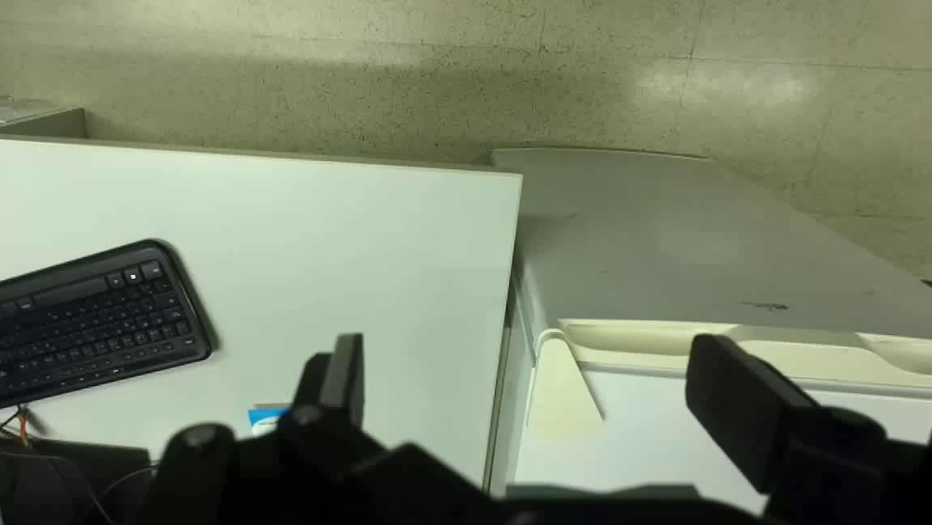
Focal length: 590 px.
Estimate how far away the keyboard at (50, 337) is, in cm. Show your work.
Real size ≈ 17.3 cm
Edges: (34, 272), (64, 394)
Apparent size = sqrt((64 - 34)^2 + (394 - 272)^2) = 126 px
Depth = focal length * real size / apparent size = 590 * 17.3 / 126 = 81.0 cm
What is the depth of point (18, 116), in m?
1.251
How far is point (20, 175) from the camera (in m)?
0.696
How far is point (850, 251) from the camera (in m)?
0.807
